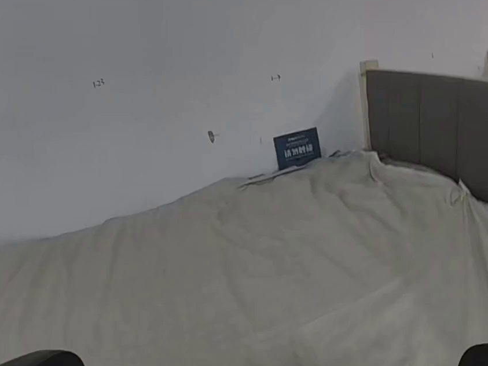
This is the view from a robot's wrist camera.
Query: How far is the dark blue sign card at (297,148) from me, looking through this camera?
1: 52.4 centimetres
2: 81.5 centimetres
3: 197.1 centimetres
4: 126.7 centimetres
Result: 4
